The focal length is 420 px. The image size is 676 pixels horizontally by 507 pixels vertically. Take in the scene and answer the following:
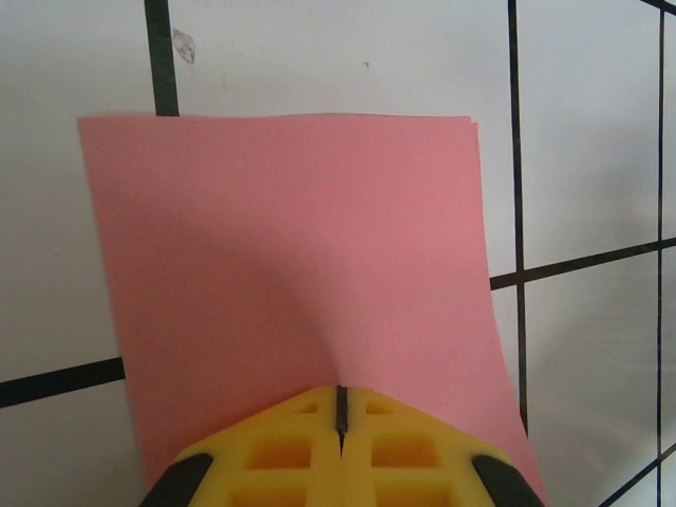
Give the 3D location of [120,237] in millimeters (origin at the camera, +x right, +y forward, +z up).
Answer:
(-37, 71, 3)

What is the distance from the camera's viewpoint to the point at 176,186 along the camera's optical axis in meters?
0.08

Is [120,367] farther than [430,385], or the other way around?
[430,385]

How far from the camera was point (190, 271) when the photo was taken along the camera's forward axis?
3.06 inches

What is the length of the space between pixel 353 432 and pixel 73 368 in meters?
0.05

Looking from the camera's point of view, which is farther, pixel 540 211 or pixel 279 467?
pixel 540 211

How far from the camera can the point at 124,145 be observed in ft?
0.23

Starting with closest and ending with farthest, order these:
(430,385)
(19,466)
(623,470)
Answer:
(19,466) → (430,385) → (623,470)

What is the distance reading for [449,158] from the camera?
111mm

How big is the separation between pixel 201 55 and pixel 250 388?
0.214 feet

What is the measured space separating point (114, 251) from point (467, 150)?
9.1 cm

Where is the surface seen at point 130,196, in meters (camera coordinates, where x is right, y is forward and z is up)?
(-0.036, 0.072, 0.010)

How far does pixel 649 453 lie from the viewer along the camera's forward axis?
0.610 feet

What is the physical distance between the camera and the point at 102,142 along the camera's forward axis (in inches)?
2.72

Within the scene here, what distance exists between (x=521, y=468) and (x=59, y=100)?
15.7cm

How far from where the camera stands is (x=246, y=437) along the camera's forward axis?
0.228 feet

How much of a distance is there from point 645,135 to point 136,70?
0.625ft

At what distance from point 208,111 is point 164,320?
0.04 meters

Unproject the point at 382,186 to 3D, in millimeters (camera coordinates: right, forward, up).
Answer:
(11, 100, 17)

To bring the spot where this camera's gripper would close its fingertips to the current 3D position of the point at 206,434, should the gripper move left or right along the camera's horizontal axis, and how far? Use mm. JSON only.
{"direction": "left", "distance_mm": 27}

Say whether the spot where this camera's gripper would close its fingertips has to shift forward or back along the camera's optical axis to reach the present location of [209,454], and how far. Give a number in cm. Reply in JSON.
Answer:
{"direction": "back", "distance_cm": 2.9}

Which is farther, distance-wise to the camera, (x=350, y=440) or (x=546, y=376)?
(x=546, y=376)

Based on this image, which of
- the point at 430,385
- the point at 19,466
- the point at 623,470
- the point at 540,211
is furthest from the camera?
the point at 623,470

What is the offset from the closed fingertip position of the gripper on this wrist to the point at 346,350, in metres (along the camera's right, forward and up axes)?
(0.001, 0.003, 0.012)

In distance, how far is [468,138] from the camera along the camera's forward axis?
0.377 feet

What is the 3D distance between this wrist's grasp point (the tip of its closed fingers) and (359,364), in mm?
11

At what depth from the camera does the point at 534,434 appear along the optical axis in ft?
0.46
